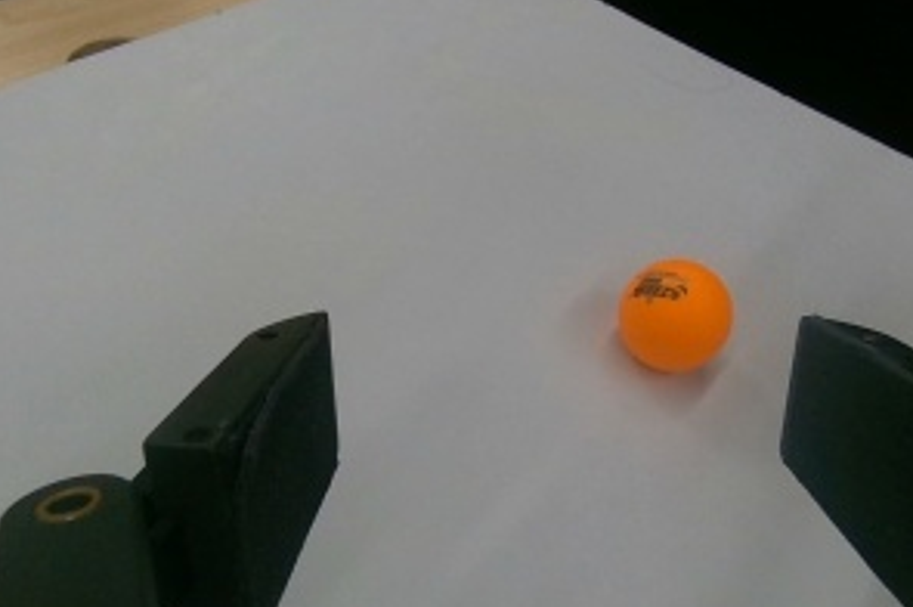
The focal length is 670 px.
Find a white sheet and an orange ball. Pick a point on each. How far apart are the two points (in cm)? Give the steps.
White sheet: pixel (301, 165), depth ≈ 28.7 cm
Orange ball: pixel (676, 314), depth ≈ 22.5 cm
Difference across the image ≈ 15.8 cm
Depth difference = 28.7 - 22.5 = 6.2 cm
Straight-line distance = sqrt(difference across the image^2 + depth difference^2) = sqrt(15.8^2 + 6.2^2) = 17.0 cm
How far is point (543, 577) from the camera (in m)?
0.20
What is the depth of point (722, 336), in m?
0.23
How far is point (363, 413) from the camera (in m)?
0.22
